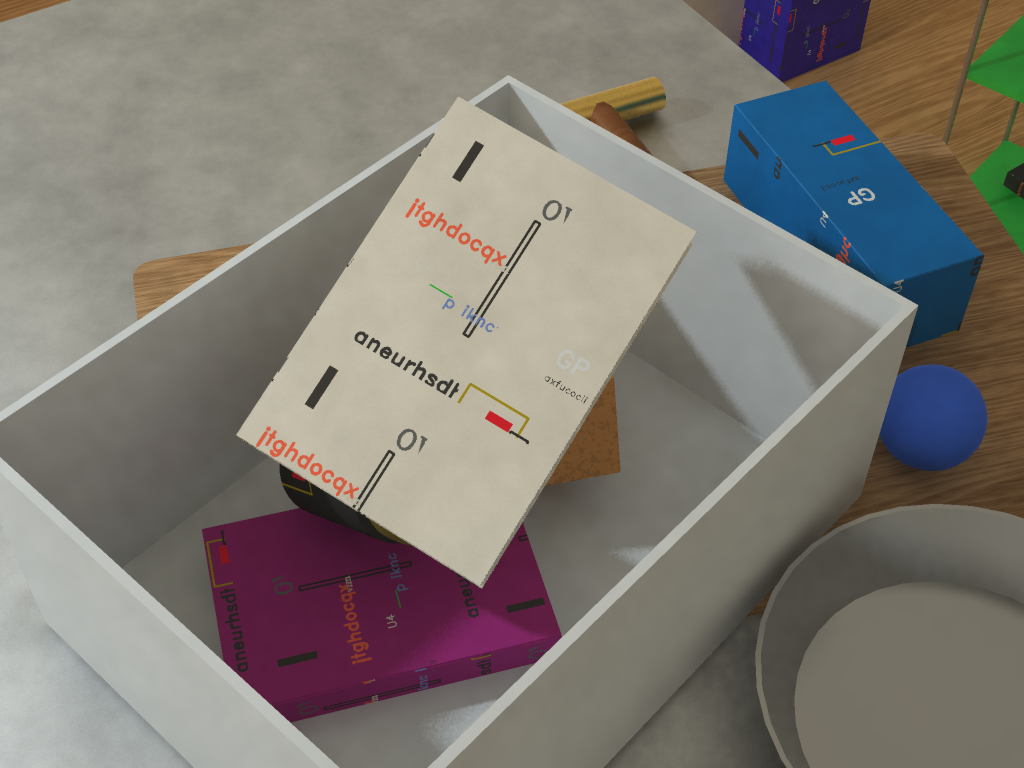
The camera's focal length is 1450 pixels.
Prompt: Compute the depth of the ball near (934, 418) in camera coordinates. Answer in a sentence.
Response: I'd estimate 872 millimeters.

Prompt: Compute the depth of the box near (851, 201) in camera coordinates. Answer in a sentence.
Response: I'd estimate 980 millimeters.

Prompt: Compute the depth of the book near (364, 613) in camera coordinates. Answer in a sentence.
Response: I'd estimate 819 millimeters.

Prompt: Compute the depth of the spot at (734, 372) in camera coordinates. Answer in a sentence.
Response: I'd estimate 916 millimeters.

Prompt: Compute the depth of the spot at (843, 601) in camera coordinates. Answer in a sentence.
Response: I'd estimate 849 millimeters.

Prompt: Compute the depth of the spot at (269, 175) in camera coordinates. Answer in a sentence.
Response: I'd estimate 1111 millimeters.

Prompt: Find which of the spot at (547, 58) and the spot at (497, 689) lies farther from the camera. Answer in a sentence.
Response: The spot at (547, 58) is further.

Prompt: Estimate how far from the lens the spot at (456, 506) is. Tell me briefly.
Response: Somewhere near 730 millimeters.

